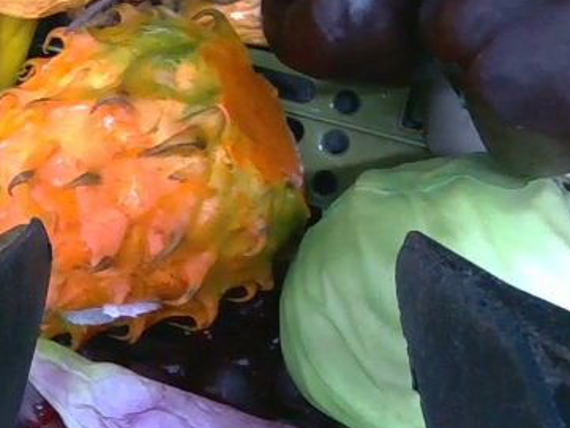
Between the point at (59, 199) and the point at (256, 389), the one that comes first in depth is the point at (59, 199).
Out of the point at (367, 185) and the point at (447, 13), the one further from the camera is the point at (367, 185).
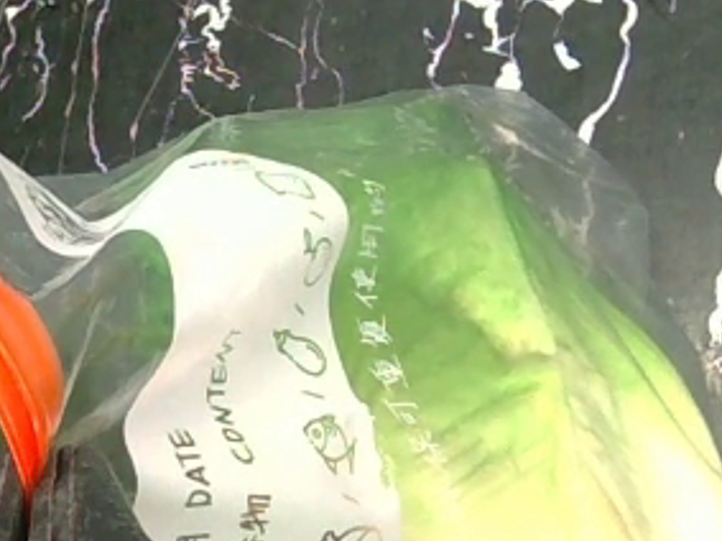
Out of the point at (700, 57) and the point at (70, 256), the one further from the camera is the point at (700, 57).
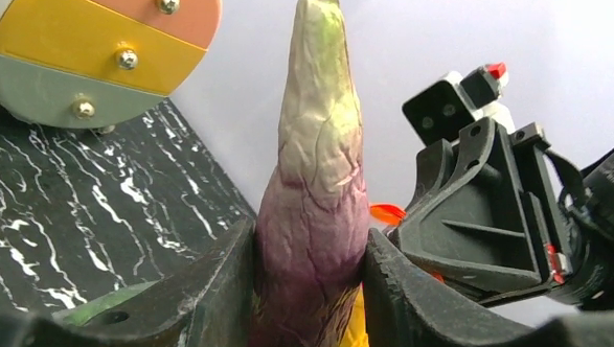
Out of the point at (150, 112) and the point at (562, 279), the one further from the camera is the point at (150, 112).
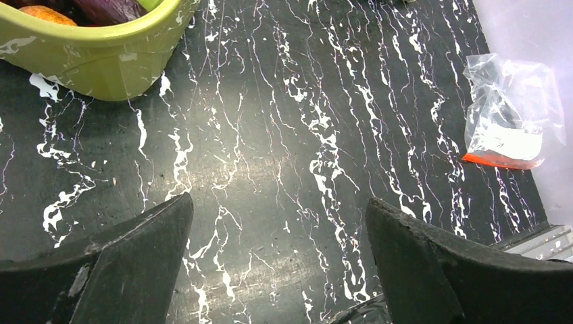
Out of the point at (294, 133) and the point at (70, 55), the one further from the camera is the point at (294, 133).
